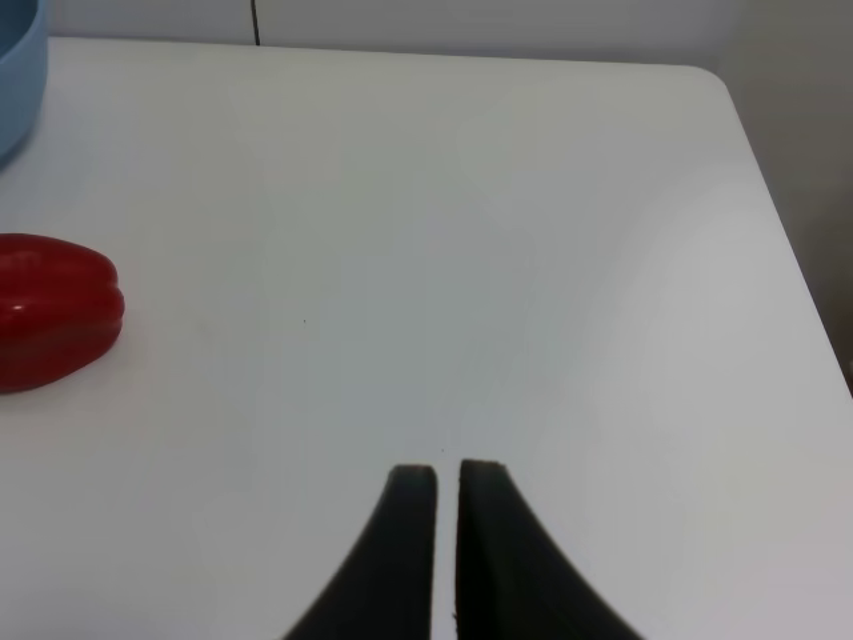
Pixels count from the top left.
> How far forward along the tool axis does the pepper @ (60, 296) sit relative to the gripper's fingertips? Use m. Roughly is fine.
Moving straight along its axis, the tool tip reaches the level of the pepper @ (60, 296) after 0.27 meters.
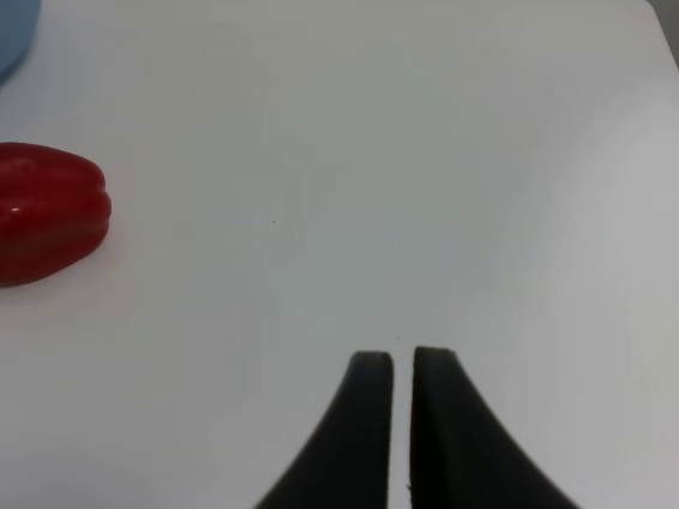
> How far forward along the tool axis does the pepper @ (54, 199) sit relative to the gripper's fingertips? Use m. Roughly is fine.
Moving straight along its axis, the tool tip reaches the level of the pepper @ (54, 199) after 0.27 meters.
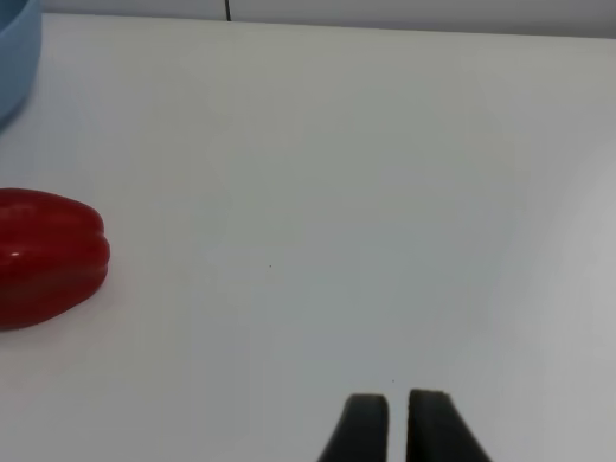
> How far forward along the tool axis does the pepper @ (53, 244) sit relative to the gripper's fingertips? Use m. Roughly is fine.
Moving straight along its axis, the tool tip reaches the level of the pepper @ (53, 244) after 0.27 meters.
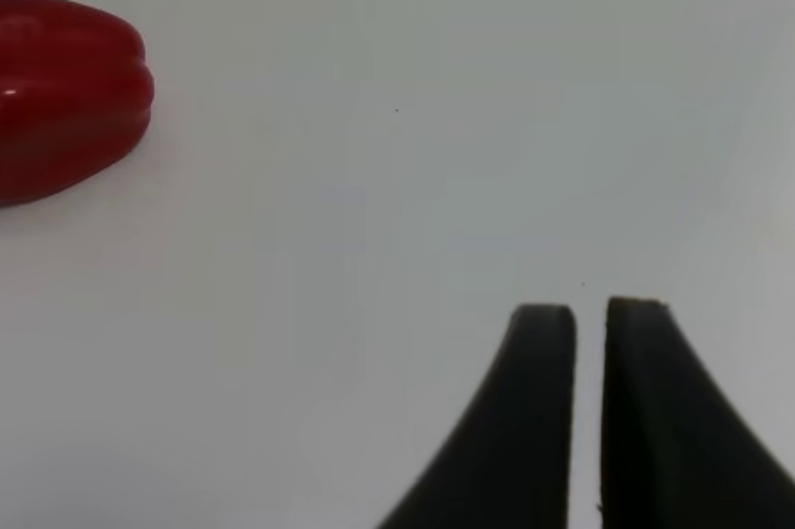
> How far forward along the tool axis does the pepper @ (69, 78) sit relative to the gripper's fingertips? Use m. Roughly is fine.
Moving straight along its axis, the tool tip reaches the level of the pepper @ (69, 78) after 0.27 meters.
